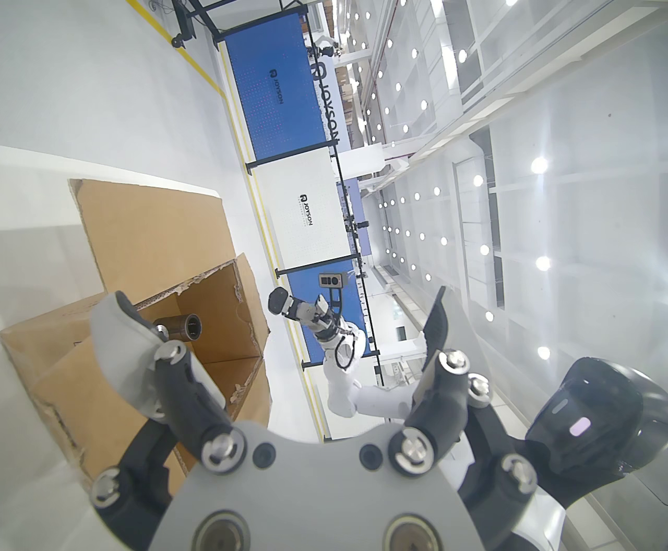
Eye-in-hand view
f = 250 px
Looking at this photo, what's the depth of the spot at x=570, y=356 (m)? 3.629 metres.
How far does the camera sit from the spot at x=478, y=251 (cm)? 521.7 centimetres.
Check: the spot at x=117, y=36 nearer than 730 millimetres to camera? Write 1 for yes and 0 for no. 0
